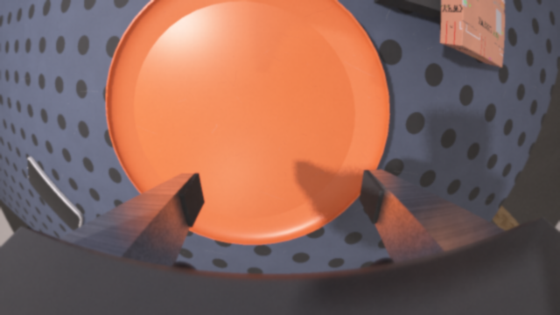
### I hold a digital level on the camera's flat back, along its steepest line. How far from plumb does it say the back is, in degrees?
64°

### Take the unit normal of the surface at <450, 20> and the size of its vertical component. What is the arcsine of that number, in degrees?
19°

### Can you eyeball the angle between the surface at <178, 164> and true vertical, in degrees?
90°

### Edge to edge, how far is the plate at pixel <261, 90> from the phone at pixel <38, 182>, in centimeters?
17.6 centimetres

